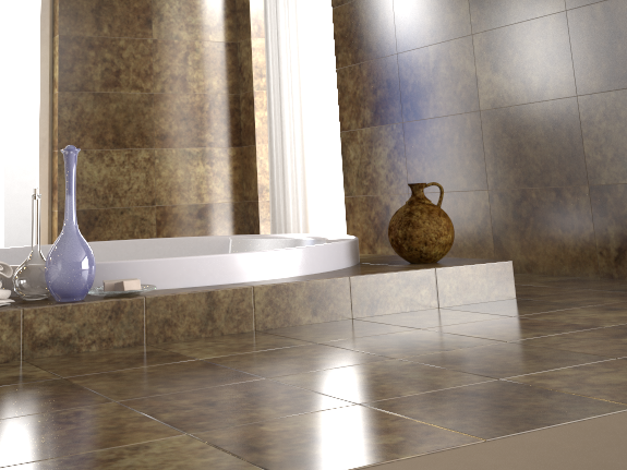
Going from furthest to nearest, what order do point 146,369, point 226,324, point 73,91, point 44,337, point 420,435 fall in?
point 73,91 → point 226,324 → point 44,337 → point 146,369 → point 420,435

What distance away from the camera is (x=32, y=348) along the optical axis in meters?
2.53

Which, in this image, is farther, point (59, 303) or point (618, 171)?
point (618, 171)

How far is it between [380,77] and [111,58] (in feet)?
6.21

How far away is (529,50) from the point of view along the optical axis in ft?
13.5

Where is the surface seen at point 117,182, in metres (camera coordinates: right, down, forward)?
(-1.22, -0.31, 5.99)

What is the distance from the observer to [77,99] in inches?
230

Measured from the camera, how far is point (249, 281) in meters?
3.00

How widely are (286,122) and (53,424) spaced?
420 centimetres

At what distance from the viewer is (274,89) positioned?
19.4 ft

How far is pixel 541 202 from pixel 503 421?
2.62 m

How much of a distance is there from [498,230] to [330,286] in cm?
161

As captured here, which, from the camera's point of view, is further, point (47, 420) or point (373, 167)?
point (373, 167)

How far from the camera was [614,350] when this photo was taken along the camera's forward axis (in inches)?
90.2

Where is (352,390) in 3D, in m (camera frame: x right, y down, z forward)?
(0.07, 0.28, 1.96)

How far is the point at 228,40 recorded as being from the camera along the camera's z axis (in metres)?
6.38

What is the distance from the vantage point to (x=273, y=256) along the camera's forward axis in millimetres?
3059

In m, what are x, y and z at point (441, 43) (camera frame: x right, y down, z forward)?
(0.63, -0.92, 4.60)

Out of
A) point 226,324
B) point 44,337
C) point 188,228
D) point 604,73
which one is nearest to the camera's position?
point 44,337

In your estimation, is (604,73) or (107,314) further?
(604,73)

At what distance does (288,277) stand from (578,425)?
1.55 metres

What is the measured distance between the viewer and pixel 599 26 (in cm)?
378

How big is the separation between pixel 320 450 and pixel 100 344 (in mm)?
1234
